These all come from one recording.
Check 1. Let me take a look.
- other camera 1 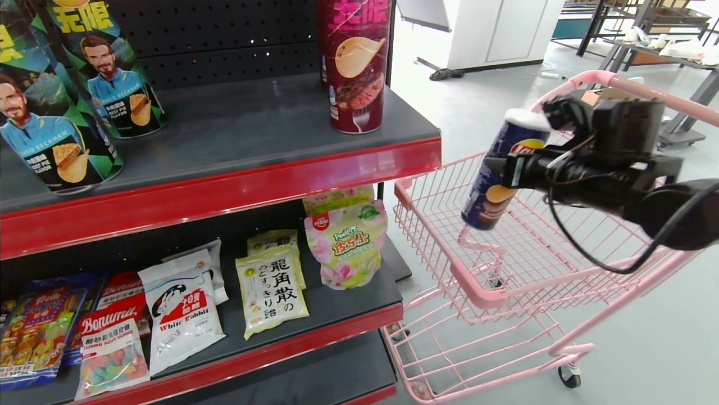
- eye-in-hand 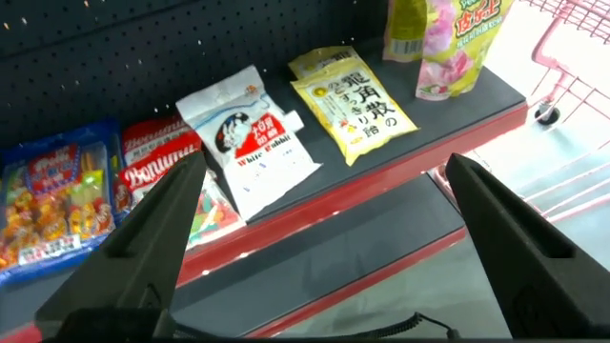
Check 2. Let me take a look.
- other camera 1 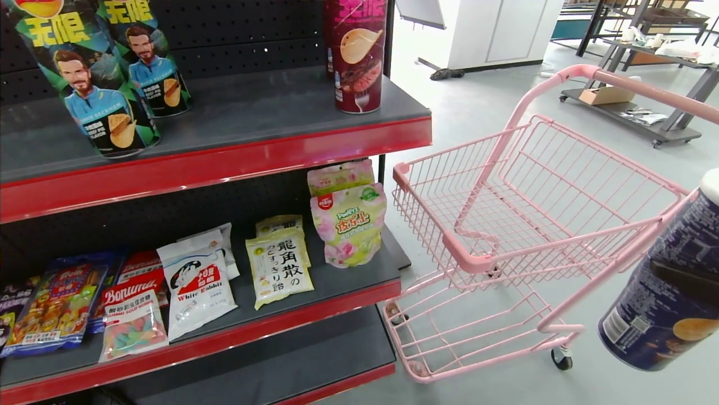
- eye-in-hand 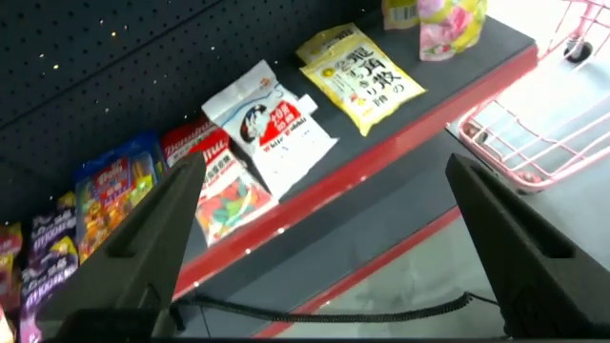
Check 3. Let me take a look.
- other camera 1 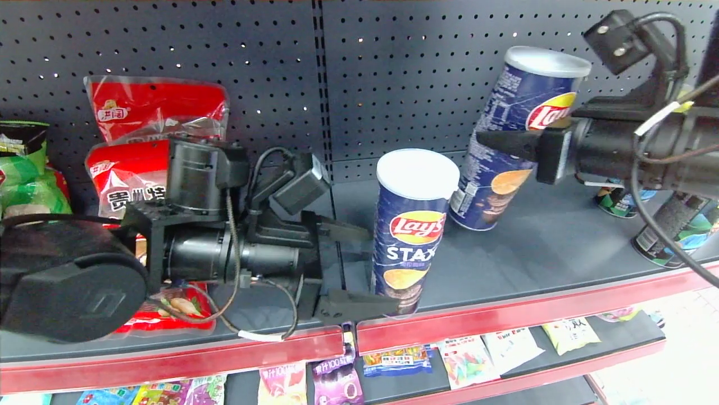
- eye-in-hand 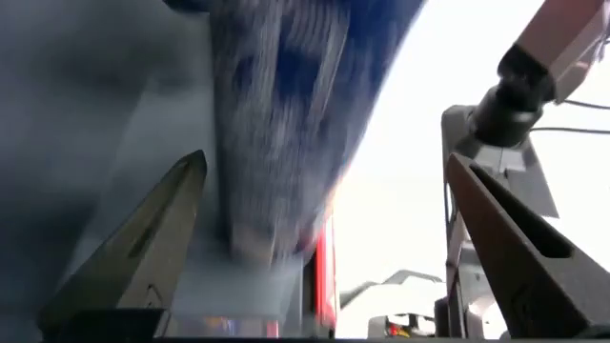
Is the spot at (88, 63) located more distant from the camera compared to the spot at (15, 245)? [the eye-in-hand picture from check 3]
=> Yep.
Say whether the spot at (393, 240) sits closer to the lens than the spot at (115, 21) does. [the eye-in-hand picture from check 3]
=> Nope.
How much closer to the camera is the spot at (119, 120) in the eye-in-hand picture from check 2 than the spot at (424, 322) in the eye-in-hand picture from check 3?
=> 36.4 cm.
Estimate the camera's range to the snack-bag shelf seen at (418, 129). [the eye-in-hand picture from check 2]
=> 51.9 cm.
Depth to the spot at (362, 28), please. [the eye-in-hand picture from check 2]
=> 63.8 cm.
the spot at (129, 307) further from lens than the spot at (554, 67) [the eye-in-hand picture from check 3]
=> Nope.
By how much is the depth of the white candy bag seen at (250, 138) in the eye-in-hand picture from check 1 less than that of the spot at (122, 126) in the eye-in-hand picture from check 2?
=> 11.6 cm.
